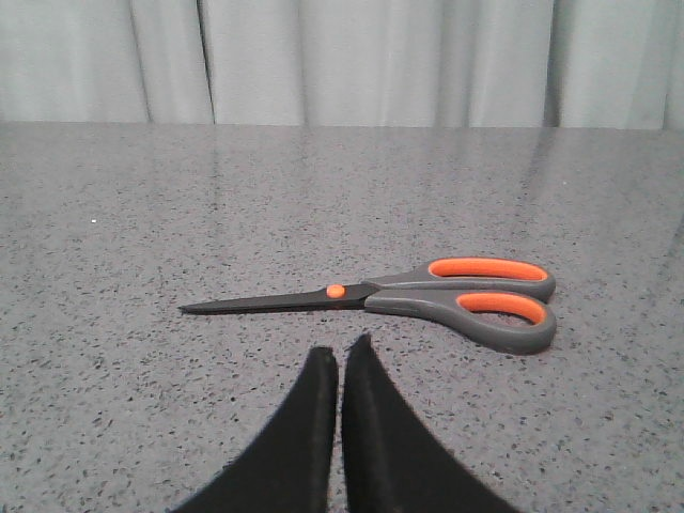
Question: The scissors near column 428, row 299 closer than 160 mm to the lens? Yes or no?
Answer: no

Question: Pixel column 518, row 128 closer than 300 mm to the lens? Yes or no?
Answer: no

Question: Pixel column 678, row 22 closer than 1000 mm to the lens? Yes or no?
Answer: yes

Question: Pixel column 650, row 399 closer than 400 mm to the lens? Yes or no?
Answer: yes

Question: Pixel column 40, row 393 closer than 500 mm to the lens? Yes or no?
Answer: yes

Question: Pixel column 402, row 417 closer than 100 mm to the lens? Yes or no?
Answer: yes

